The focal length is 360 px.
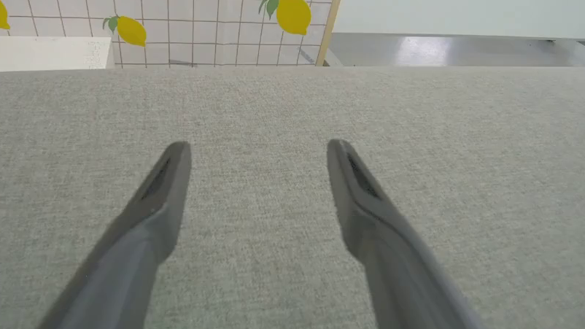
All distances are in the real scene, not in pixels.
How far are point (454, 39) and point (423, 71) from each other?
40.37 inches

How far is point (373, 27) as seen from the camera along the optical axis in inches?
40.37

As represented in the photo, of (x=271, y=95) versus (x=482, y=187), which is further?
(x=271, y=95)

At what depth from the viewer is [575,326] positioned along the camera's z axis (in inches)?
5.60

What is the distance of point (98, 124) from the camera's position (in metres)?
0.170

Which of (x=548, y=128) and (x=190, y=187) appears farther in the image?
(x=548, y=128)

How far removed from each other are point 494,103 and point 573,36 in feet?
4.654

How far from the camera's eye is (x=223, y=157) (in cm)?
16.9

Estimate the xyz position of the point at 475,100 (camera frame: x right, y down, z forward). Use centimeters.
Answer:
(13.0, -4.7, 26.8)

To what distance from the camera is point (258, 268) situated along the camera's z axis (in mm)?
131

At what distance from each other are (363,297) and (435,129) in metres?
0.130

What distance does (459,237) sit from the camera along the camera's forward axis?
16.2cm

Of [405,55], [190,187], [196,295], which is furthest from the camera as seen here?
[405,55]

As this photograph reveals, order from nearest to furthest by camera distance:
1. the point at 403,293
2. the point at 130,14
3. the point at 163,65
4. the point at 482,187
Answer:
the point at 403,293
the point at 482,187
the point at 130,14
the point at 163,65

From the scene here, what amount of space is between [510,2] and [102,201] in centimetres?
133.6

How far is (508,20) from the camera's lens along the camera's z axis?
117.3cm

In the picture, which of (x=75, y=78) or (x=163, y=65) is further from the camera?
(x=163, y=65)

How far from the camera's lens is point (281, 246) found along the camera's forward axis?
139 millimetres

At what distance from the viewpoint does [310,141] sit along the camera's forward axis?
0.190m

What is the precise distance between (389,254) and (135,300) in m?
0.051

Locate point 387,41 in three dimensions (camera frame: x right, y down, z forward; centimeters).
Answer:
(28.3, -37.3, 108.1)

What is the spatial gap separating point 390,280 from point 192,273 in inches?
2.95

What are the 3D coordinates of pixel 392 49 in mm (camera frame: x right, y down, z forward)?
(302, -355, 1105)
